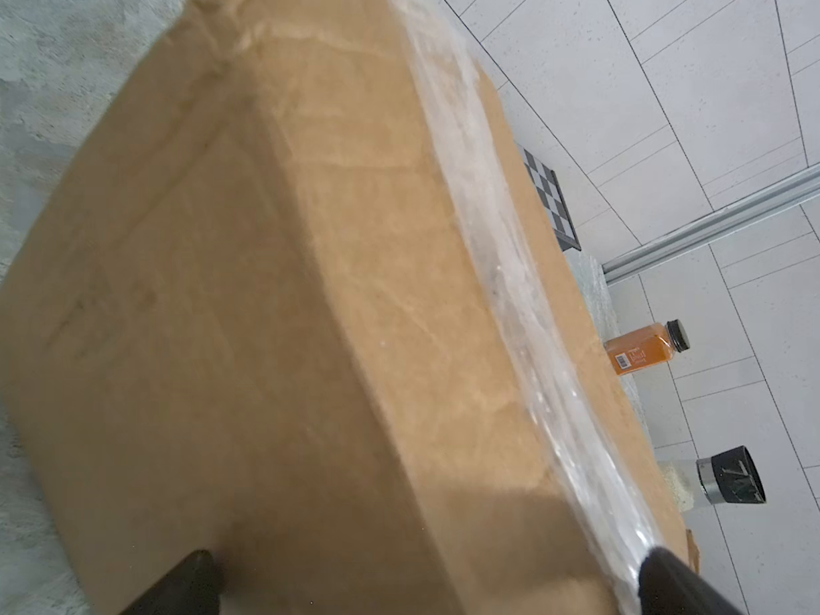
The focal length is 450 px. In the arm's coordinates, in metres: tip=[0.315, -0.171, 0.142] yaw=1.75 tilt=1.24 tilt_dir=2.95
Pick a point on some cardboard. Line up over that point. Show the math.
Cardboard: pixel (272, 142)
Where the gripper would land: (423, 575)
Gap right in the image ≈ -0.064 m
Gap up in the image ≈ 0.045 m
Image right, in the arm's axes = (cos(yaw), sin(yaw)) = (cos(1.75), sin(1.75)) = (-0.178, 0.984)
Image up, in the arm's axes = (-sin(yaw), cos(yaw)) = (-0.984, -0.178)
Move = gap right × image right + gap up × image up = -0.064 × (-0.178, 0.984) + 0.045 × (-0.984, -0.178) = (-0.033, -0.071) m
Target = tip + move = (0.315, -0.171) + (-0.033, -0.071) = (0.282, -0.242) m
Distance to move = √((-0.033)² + (-0.071)²) = 0.078 m
Lined up to begin with (within 0.02 m)? 0.078 ≥ 0.02, so no
